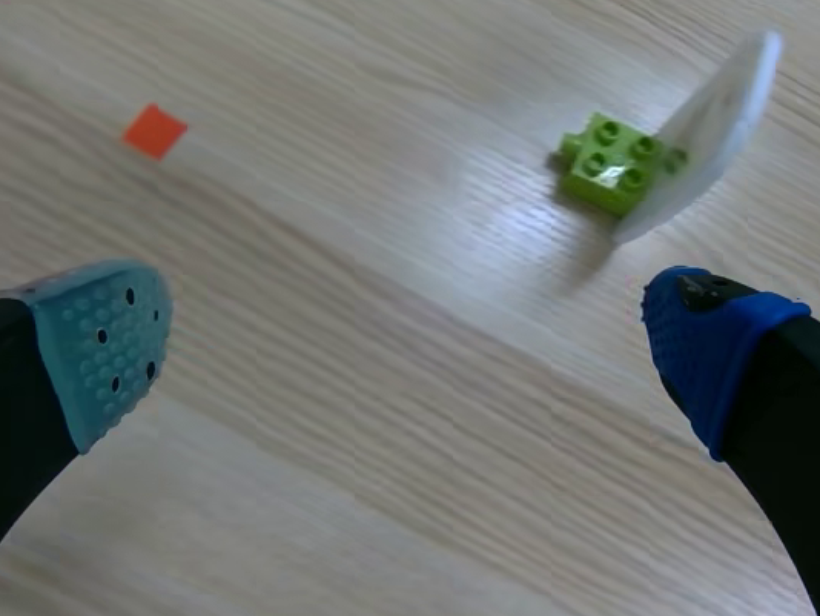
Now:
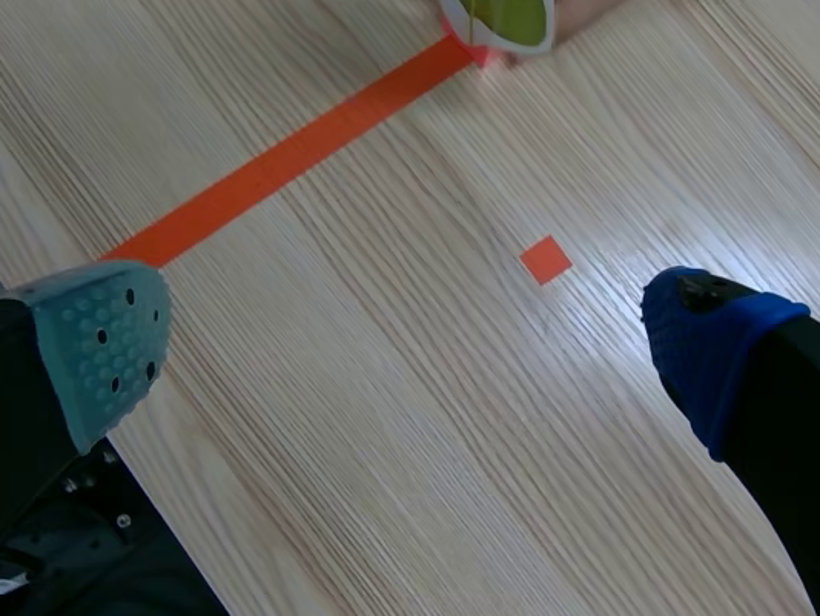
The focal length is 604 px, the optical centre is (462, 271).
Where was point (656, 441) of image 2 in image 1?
[360, 285]
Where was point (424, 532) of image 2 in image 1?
[118, 491]
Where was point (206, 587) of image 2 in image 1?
out of view
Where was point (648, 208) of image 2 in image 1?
[268, 41]
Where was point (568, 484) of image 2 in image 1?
[274, 370]
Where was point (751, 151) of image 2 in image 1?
out of view
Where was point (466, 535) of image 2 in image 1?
[170, 474]
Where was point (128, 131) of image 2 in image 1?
out of view
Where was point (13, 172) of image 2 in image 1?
out of view
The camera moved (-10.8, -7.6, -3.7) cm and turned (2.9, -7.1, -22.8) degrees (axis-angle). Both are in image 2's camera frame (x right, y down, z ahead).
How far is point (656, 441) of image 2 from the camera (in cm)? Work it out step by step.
Match in image 1: (360, 285)
Lens distortion: small
Without the rotation = (360, 285) rotated by (-2.9, 7.1, 22.8) degrees = (430, 289)
Shift in x = 430 − 656 = -226 px
Pixels from centre = 430 − 462 = -32 px
Depth = (focal length × move right − pixels from centre × move ahead) / shift = (604 × (-10.8) − (-32) × (-3.7)) / (-226) = (-6523.2 − 118.4) / (-226) = -6641.6 / (-226) = 29.4 cm
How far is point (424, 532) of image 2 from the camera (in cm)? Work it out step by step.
Match in image 1: (118, 491)
Lens distortion: small
Without the rotation = (118, 491) rotated by (-2.9, 7.1, 22.8) degrees = (146, 380)
Shift in x = 146 − 424 = -278 px
Pixels from centre = 146 − 462 = -316 px
Depth = (focal length × move right − pixels from centre × move ahead) / shift = (604 × (-10.8) − (-316) × (-3.7)) / (-278) = (-6523.2 − 1169.2) / (-278) = -7692.4 / (-278) = 27.7 cm
